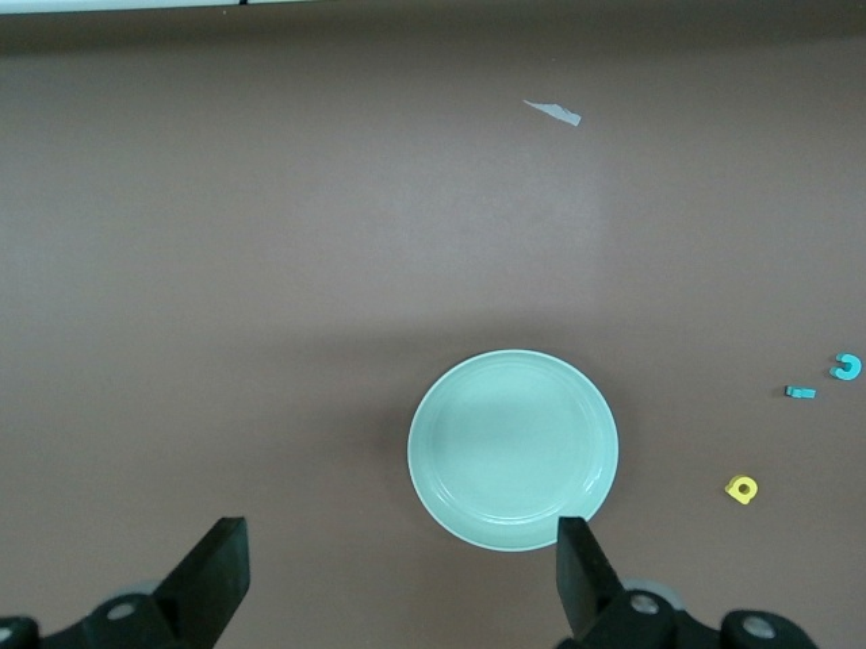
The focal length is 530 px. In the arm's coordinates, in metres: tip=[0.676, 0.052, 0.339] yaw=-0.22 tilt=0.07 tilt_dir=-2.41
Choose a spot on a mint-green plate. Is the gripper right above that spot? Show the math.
Mint-green plate: at (516, 449)
Where the gripper would land: (441, 342)
Offset right in the image ≈ 0.072 m
Offset up in the image ≈ -0.106 m
Image right, in the arm's axes = (cos(yaw), sin(yaw)) = (cos(-0.22), sin(-0.22)) = (0.976, -0.218)
Image up, in the arm's axes = (-sin(yaw), cos(yaw)) = (0.218, 0.976)
Move = offset right × image right + offset up × image up = 0.072 × (0.976, -0.218) + (-0.106) × (0.218, 0.976) = (0.047, -0.119) m
Target = tip + move = (0.676, 0.052) + (0.047, -0.119) = (0.723, -0.067) m
Distance to move = √(0.047² + (-0.119)²) = 0.128 m
Lined up (within 0.02 m)? 0.128 ≥ 0.02, so no
